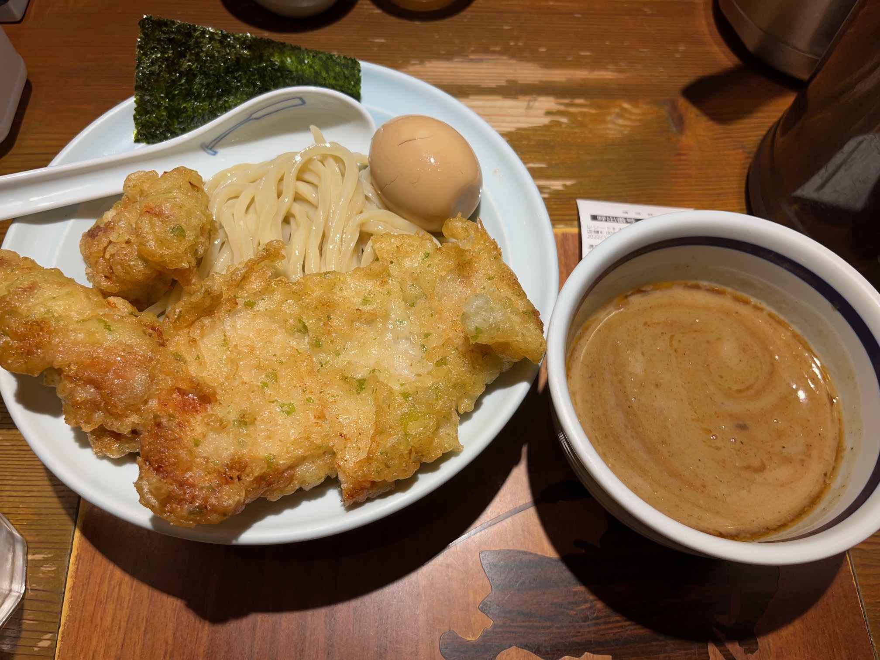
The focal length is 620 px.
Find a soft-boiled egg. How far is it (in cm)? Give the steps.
Location: (424, 171)
Opposite edges: (379, 127), (469, 214)
Apparent size = sqrt((469 - 379)**2 + (214 - 127)**2) = 125 px
Physical size ~ 5.4 cm
Depth = focal length * physical size / apparent size = 620 * 5.4 / 125 = 26.8 cm
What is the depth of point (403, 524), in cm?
24.5
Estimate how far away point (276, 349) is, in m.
0.220
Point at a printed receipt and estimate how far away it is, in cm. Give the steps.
Location: (612, 219)
Opposite edges: (581, 226), (691, 208)
Apparent size = sqrt((691 - 581)**2 + (226 - 208)**2) = 111 px
Physical size ~ 5.6 cm
Depth = focal length * physical size / apparent size = 620 * 5.6 / 111 = 31.3 cm
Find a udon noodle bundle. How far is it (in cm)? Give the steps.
Location: (300, 211)
Opposite edges: (214, 216), (418, 227)
Apparent size = sqrt((418 - 214)**2 + (227 - 216)**2) = 204 px
Physical size ~ 9.5 cm
Depth = focal length * physical size / apparent size = 620 * 9.5 / 204 = 28.9 cm
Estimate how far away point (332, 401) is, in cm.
21.4
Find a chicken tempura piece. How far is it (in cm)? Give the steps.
Location: (149, 238)
Opposite edges: (104, 294), (199, 176)
Apparent size = sqrt((199 - 104)**2 + (294 - 176)**2) = 151 px
Physical size ~ 5.9 cm
Depth = focal length * physical size / apparent size = 620 * 5.9 / 151 = 24.2 cm
